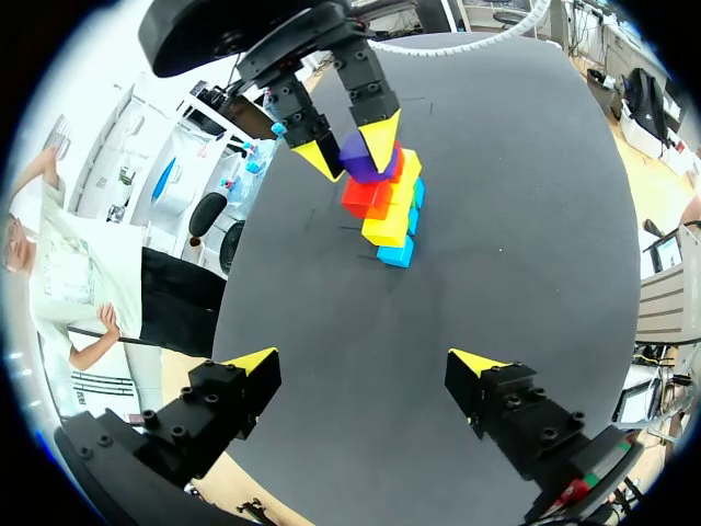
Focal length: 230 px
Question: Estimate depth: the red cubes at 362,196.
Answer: 6.8 inches

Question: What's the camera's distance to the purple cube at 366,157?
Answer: 5.5 inches

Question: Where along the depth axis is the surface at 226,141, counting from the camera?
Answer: 45.8 inches

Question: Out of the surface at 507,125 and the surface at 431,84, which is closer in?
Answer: The surface at 507,125

